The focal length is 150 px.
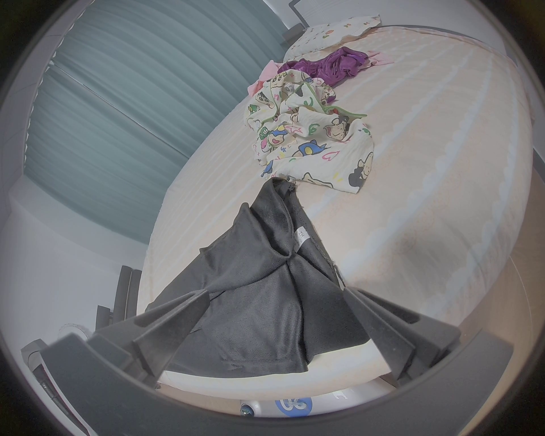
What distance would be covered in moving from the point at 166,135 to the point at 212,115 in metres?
0.512

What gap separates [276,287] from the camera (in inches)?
5.67

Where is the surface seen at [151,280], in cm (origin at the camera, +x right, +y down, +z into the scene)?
(-51.4, 26.3, 48.8)

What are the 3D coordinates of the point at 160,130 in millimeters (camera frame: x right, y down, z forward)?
(-1114, -879, 1108)

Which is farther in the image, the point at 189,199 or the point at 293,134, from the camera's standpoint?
the point at 189,199

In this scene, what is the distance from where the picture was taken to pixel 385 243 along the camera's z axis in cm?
11.0

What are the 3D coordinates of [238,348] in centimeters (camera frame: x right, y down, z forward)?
(-3.8, 14.5, 12.8)

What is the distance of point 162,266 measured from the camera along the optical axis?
44.0cm

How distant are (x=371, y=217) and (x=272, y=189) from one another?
11.9 cm

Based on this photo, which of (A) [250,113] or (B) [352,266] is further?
(A) [250,113]

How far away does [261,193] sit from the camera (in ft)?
0.692

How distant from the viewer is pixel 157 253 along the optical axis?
21.80 inches

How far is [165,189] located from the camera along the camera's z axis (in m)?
1.554

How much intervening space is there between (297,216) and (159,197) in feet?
6.732

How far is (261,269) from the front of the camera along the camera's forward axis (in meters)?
0.155

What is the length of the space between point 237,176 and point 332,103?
0.883 ft

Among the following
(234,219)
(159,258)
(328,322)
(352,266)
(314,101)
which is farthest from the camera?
(159,258)

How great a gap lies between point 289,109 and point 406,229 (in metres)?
0.215

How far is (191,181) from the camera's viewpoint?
648mm

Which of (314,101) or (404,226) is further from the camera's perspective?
(314,101)

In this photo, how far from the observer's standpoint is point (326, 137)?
19.0 cm

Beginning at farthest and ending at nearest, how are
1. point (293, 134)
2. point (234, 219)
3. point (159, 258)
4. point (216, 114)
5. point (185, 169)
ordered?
point (216, 114)
point (185, 169)
point (159, 258)
point (234, 219)
point (293, 134)

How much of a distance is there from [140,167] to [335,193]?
1975 millimetres
